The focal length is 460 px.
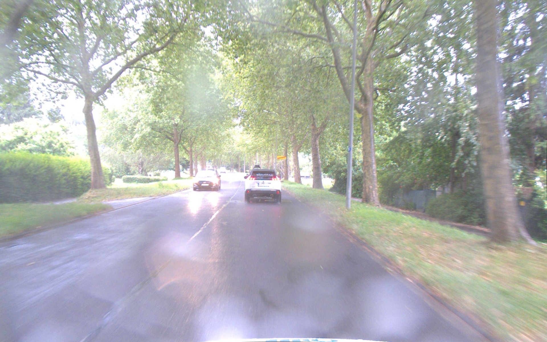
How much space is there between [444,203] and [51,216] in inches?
750

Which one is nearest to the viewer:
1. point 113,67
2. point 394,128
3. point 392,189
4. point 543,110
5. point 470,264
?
point 470,264

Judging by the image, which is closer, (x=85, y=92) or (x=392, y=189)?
(x=85, y=92)

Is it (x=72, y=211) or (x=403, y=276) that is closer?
(x=403, y=276)

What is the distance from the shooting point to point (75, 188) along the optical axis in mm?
33640

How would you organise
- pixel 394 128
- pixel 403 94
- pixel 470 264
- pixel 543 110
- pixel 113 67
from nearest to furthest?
pixel 470 264, pixel 543 110, pixel 403 94, pixel 394 128, pixel 113 67

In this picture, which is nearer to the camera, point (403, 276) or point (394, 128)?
point (403, 276)

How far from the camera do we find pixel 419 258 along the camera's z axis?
744cm

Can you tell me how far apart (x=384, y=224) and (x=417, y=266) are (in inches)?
215

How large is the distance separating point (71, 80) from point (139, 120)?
20.0 m

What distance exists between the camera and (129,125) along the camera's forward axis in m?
49.5

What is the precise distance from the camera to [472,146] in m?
22.8

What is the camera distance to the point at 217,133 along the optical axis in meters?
71.9

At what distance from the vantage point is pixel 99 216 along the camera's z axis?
48.1 feet

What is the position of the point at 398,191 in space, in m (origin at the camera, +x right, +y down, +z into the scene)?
(9.08, 1.70, 34.64)

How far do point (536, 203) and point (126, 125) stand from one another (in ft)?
148

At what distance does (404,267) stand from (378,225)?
15.9ft

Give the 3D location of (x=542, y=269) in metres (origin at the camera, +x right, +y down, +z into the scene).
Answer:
(4.02, 1.46, 6.98)

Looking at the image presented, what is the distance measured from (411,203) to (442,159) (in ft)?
19.9

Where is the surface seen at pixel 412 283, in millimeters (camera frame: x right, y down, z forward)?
(1933, 1580, 6625)

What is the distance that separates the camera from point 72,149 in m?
47.6

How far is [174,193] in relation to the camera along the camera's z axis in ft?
92.6

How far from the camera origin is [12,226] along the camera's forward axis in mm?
10223
